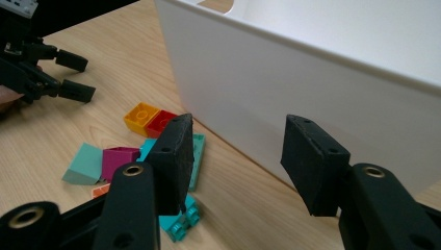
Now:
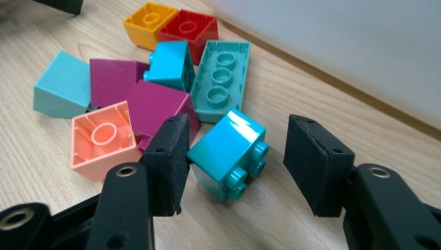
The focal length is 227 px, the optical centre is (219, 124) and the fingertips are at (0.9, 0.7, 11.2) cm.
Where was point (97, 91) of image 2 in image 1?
[106, 168]
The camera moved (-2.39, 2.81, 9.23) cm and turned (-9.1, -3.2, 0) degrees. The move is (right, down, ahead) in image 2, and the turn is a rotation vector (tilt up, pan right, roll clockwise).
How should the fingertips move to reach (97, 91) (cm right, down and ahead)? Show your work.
Same point in image 1: (106, 168)
Lens distortion: small
Corrected for the turn = (106, 168) rotated by (9.1, 3.2, 0) degrees = (123, 131)
Disparity in y = 131 − 91 = 40 px
Pixels from centre = 131 − 124 = 7 px
Depth = (focal length × move down − pixels from centre × move ahead) / disparity = (227 × 2.81 − 7 × 9.23) / 40 = (637.87 − 64.61) / 40 = 573.26 / 40 = 14.3 cm
Right of the camera = (x − centre x) × depth / focal length = (97 − 219) × 14.3 / 227 = -7.7 cm
Down from the camera = (y − centre y) × depth / focal length = (91 − 124) × 14.3 / 227 = -2.1 cm
From the fingertips = (right, down, depth) − fingertips = (-7.7, -2.1, 14.3) − (0.9, 0.7, 11.2) = (-8.6, -2.8, 3.1) cm
Between the fingers? no
